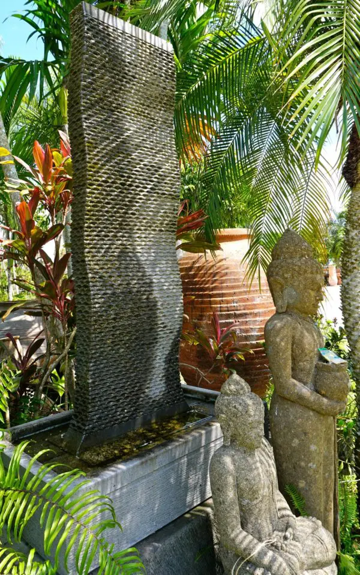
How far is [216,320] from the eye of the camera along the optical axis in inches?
163

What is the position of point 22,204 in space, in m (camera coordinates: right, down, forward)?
(-1.04, -0.55, 2.68)

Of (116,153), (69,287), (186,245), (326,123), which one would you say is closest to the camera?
(326,123)

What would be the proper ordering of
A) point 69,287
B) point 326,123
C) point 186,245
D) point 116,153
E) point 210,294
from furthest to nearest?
1. point 210,294
2. point 186,245
3. point 69,287
4. point 116,153
5. point 326,123

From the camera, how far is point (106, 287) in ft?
7.64

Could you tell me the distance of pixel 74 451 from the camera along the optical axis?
2191mm

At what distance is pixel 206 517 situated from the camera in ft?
7.23

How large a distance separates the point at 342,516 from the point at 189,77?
12.3 feet

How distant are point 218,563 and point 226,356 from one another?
201 cm

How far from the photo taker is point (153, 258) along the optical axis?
261 cm

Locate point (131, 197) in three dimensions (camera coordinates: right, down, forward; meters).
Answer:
(-0.29, -0.55, 2.46)

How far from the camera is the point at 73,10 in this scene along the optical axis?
88.6 inches

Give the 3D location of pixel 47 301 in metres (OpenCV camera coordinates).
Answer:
(-1.04, 0.11, 3.17)

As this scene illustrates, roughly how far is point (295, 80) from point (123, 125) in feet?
6.87

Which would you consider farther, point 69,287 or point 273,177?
point 273,177

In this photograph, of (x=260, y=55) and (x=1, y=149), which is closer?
(x=1, y=149)

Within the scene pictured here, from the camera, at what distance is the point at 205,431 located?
2365mm

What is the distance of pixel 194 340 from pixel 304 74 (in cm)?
244

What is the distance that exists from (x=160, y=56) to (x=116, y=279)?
1.48 metres

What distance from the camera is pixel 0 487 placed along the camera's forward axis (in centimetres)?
170

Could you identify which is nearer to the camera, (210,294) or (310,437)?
(310,437)

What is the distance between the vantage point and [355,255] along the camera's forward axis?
2676 mm

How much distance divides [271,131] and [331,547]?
3.37 meters
